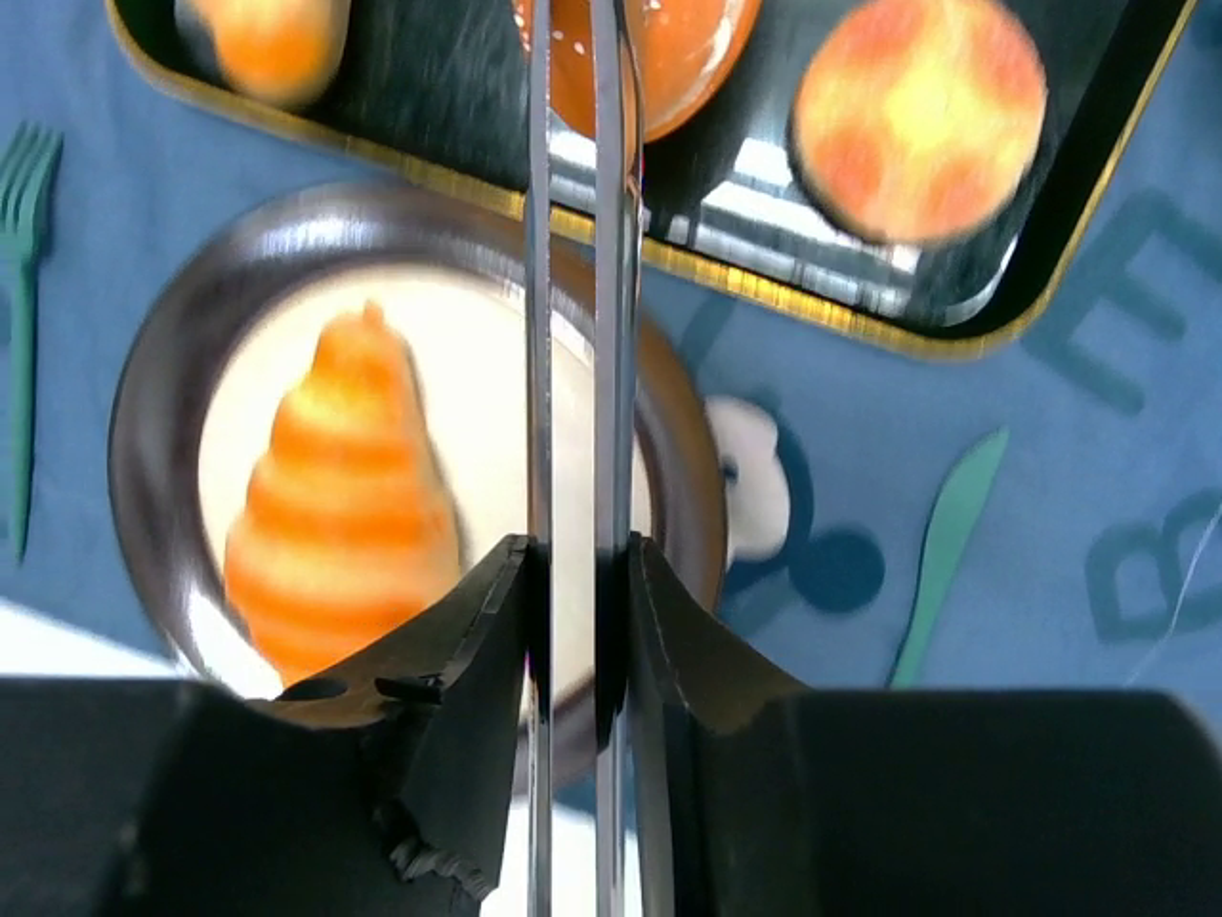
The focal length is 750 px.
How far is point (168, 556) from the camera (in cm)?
28.0
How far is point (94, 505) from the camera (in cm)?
31.0
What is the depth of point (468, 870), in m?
0.089
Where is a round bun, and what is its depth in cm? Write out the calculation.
Location: (923, 94)
Edge pixels: (793, 121), (1041, 121)
Size in the image = 1041 - 793 = 248 px
Actual size ≈ 6.6 cm
Depth = focal length · actual size / size in the image = 750 · 6.6 / 248 = 20.0 cm
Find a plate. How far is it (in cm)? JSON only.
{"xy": [226, 339], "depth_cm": 26.3}
